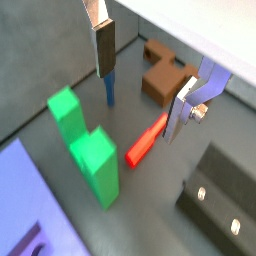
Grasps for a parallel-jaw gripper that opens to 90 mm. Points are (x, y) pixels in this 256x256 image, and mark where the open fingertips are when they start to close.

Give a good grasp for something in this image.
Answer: [[81, 186], [116, 149]]

